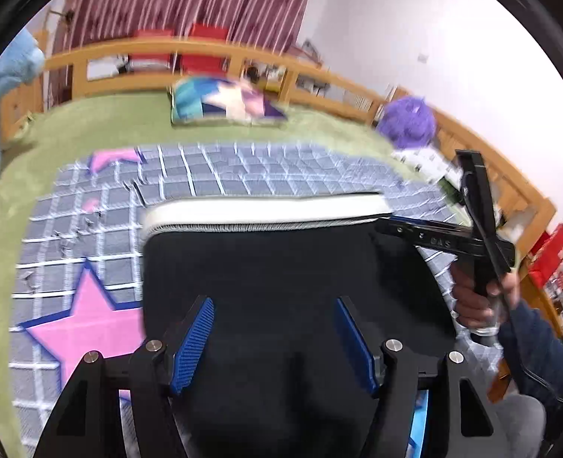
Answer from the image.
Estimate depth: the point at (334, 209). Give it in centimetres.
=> 28.7 centimetres.
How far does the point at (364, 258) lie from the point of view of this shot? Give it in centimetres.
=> 25.9 centimetres.
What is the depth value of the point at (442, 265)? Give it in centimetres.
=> 40.5 centimetres.
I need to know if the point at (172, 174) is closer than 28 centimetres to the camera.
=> No.
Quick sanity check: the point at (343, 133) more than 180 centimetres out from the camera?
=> No.
